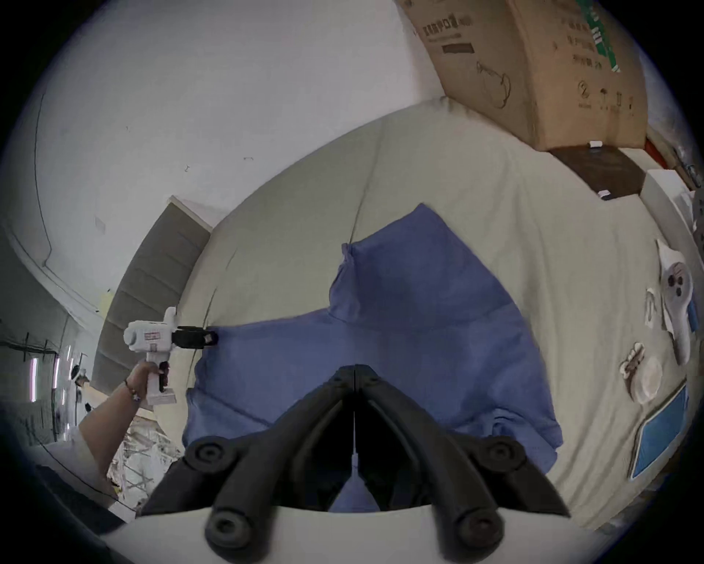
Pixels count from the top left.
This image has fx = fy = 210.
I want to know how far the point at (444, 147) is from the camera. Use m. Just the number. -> 0.369
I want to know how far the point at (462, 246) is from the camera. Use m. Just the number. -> 0.240
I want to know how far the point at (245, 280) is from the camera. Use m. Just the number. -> 0.487
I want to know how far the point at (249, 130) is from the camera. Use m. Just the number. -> 0.702
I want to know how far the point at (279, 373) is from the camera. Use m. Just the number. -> 0.286
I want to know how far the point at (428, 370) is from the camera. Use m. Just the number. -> 0.193
